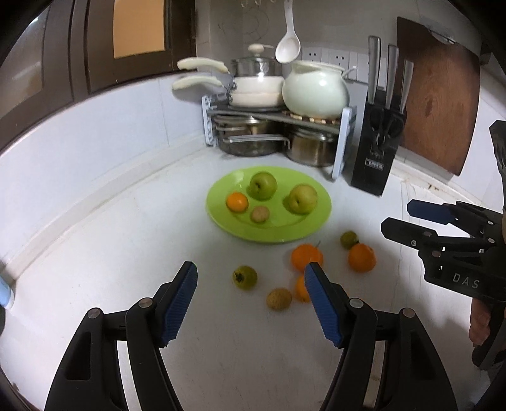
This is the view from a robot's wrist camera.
Euclidean distance the green apple at (262, 187) to the green plate at (285, 226)	80 mm
the green apple at (262, 187) width, estimated	48 mm
depth reading for the green plate at (285, 226)	299 mm
